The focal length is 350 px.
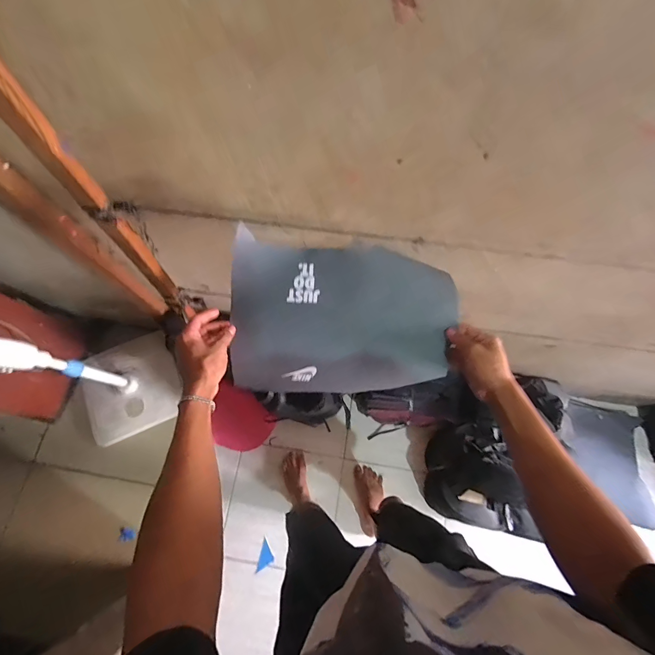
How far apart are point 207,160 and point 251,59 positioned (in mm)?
189

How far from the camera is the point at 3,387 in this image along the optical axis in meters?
1.279

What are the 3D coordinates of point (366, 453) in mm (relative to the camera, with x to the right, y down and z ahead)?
(144, 462, 1297)

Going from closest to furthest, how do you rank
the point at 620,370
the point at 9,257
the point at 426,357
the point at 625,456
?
the point at 426,357 → the point at 9,257 → the point at 625,456 → the point at 620,370

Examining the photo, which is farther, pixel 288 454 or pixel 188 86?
pixel 288 454

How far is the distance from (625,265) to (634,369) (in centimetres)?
105.9

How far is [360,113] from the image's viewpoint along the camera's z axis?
1.366 feet

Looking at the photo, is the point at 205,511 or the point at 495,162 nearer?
the point at 205,511

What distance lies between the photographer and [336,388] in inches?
24.48

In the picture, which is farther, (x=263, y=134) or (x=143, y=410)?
(x=143, y=410)

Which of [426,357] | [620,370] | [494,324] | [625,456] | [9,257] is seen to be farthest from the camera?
[620,370]

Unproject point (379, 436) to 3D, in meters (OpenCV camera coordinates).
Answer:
(0.191, 0.402, 1.313)

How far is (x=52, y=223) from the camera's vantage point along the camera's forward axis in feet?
2.255

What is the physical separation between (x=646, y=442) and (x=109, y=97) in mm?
1734

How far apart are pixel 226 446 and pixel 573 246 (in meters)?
1.174

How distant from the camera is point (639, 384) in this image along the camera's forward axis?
4.452 ft

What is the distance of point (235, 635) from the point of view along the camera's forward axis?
1.039 metres

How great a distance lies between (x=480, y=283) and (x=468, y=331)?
0.203 metres

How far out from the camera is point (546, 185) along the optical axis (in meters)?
0.458

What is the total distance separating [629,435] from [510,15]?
145.8 cm

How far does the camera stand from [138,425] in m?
1.299

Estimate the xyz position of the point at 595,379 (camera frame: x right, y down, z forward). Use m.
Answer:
(1.116, 0.217, 1.479)

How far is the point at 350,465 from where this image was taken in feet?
4.187
